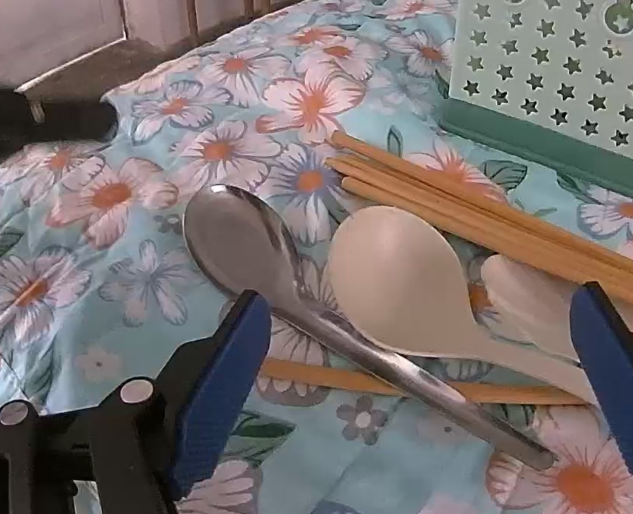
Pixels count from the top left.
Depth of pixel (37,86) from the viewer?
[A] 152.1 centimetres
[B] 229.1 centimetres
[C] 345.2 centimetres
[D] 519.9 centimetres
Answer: [A]
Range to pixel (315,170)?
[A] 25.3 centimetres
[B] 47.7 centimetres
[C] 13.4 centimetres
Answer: [A]
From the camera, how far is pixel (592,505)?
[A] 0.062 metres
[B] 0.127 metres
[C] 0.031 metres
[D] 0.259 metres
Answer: [B]
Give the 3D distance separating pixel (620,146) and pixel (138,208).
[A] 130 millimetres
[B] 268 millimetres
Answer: [B]
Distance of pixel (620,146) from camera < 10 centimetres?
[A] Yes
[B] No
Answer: [B]
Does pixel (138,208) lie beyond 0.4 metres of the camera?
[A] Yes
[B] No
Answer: [B]
